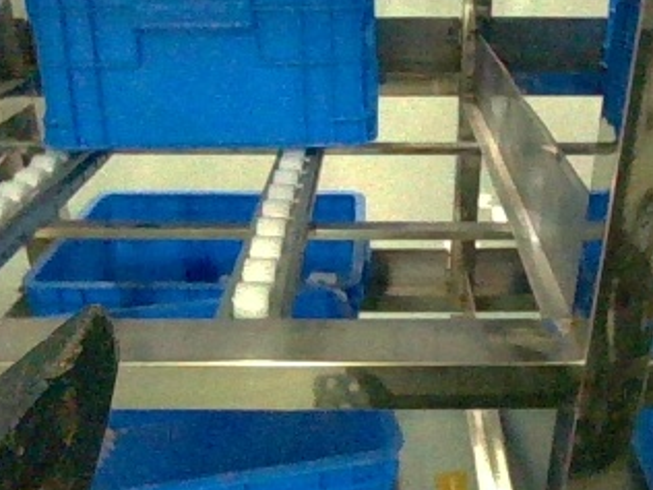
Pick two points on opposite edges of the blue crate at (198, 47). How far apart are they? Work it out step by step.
Physical size ≈ 30.5 cm
Edge pixels: (37, 50), (374, 44)
Size in the image = √((374 - 37)² + (50 - 44)²) = 337 px
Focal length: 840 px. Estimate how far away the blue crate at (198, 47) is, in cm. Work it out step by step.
Depth = focal length · physical size / size in the image = 840 · 30.5 / 337 = 76.0 cm
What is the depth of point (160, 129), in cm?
78.0
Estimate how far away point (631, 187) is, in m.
0.414
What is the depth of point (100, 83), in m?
0.762
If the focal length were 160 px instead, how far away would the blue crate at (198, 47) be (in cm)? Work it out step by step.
Depth = focal length · physical size / size in the image = 160 · 30.5 / 337 = 14.5 cm
